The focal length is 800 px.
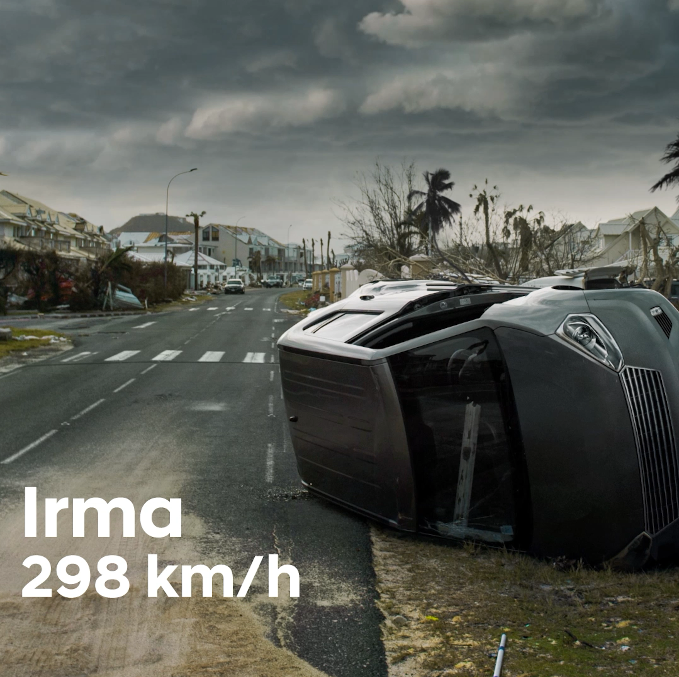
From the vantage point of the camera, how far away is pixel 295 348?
7.02 metres

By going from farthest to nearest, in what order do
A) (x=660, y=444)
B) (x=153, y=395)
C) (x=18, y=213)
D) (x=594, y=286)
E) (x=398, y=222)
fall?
1. (x=18, y=213)
2. (x=398, y=222)
3. (x=153, y=395)
4. (x=594, y=286)
5. (x=660, y=444)

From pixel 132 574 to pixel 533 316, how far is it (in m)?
3.40

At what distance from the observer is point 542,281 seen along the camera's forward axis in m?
8.95

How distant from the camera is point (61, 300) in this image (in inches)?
1939

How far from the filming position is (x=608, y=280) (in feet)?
21.7

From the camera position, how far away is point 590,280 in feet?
21.6

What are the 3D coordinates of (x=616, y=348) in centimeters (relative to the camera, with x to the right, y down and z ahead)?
(183, 7, 532)

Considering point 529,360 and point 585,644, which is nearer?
point 585,644

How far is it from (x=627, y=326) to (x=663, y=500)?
3.85 feet

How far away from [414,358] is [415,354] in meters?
0.03

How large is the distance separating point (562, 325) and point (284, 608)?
8.55 feet

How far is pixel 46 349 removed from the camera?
1041 inches

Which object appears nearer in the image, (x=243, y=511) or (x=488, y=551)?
(x=488, y=551)

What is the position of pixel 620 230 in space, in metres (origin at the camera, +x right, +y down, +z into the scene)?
(23.22, -8.95, 66.44)

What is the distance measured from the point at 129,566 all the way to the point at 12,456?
498 cm

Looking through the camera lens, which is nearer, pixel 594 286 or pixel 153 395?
pixel 594 286

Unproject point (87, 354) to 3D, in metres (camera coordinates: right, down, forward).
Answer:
(-7.69, 0.50, 24.56)

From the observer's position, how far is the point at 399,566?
5926 millimetres

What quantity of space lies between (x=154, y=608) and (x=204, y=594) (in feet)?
1.25

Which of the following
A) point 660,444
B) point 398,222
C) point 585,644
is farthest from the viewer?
point 398,222

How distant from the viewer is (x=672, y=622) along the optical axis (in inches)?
183

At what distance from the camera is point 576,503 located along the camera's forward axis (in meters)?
5.28
